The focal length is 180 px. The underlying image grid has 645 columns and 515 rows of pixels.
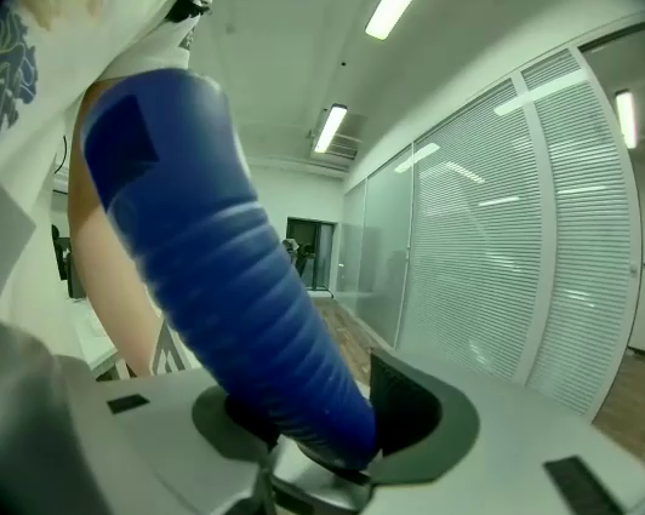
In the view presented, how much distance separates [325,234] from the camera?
501.8cm

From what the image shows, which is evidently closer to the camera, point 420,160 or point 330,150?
point 420,160

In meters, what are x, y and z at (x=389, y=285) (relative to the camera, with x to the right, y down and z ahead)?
(0.878, 0.366, 2.288)

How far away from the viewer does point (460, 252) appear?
1.293 metres

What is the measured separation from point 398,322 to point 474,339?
3.286ft

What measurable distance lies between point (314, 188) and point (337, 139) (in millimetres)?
1325

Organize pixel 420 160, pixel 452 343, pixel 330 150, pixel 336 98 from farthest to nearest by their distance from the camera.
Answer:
pixel 330 150, pixel 336 98, pixel 420 160, pixel 452 343

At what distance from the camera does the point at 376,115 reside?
9.286ft

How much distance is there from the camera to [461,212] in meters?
1.291

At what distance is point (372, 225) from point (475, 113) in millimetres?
2072

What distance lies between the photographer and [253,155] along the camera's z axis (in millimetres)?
4040

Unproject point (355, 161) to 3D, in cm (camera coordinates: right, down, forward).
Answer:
(73.1, -215.7, 380.9)

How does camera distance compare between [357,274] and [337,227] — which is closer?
[357,274]

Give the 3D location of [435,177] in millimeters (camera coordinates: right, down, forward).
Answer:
(1134, -814, 1576)

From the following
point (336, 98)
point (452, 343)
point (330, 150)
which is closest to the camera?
point (452, 343)

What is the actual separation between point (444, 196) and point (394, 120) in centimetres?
169.8

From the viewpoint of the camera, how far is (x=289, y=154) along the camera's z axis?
13.679ft

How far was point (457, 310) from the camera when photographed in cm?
126.0

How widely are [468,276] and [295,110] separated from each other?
4.049 meters

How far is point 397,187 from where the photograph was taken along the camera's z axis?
225.7 cm

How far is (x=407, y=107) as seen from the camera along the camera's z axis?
1.930 metres

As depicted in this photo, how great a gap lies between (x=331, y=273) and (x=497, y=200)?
427.1 cm

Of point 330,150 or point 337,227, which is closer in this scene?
point 330,150
